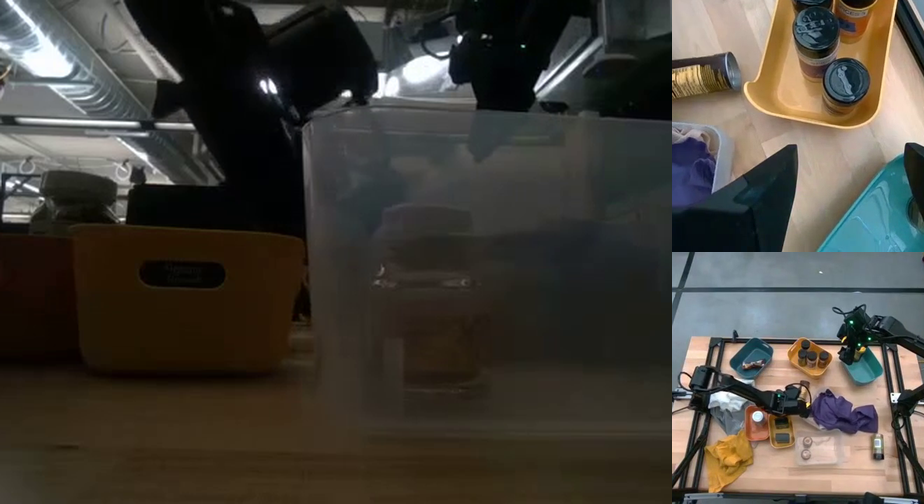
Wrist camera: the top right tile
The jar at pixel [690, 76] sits 0.254 meters from the gripper's fingertips.
